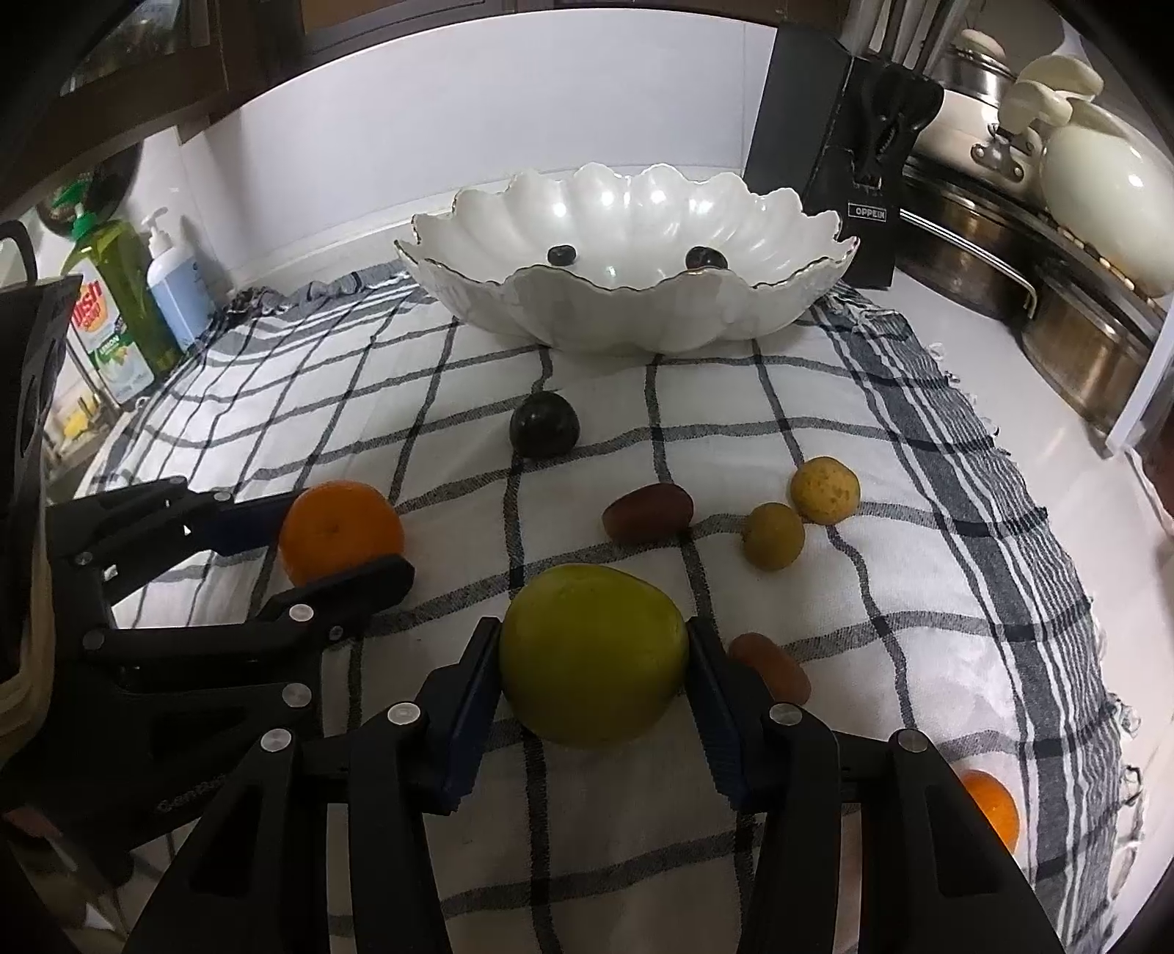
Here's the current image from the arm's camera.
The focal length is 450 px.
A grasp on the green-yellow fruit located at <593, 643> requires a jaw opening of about 4.4cm.
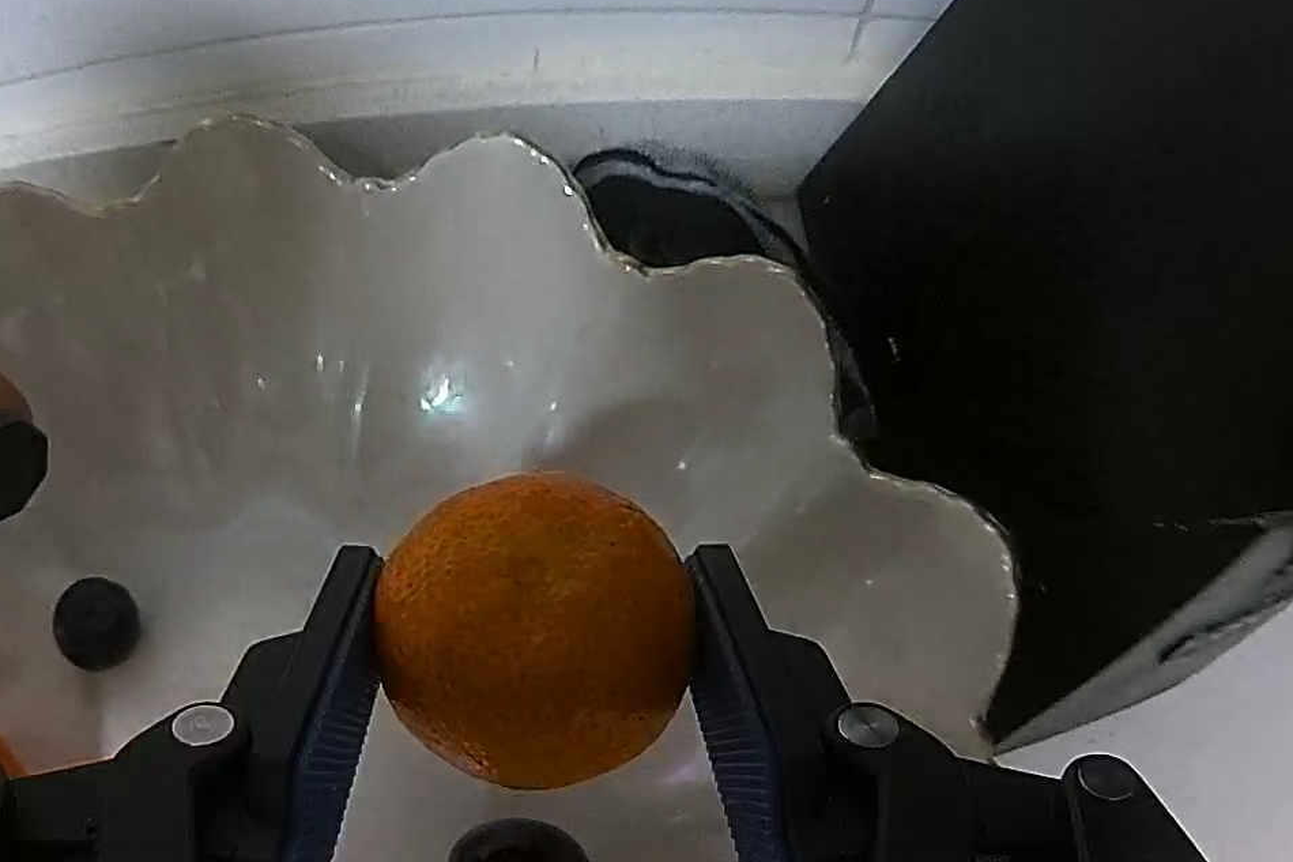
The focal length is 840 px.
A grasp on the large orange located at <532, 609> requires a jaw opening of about 4.0cm.
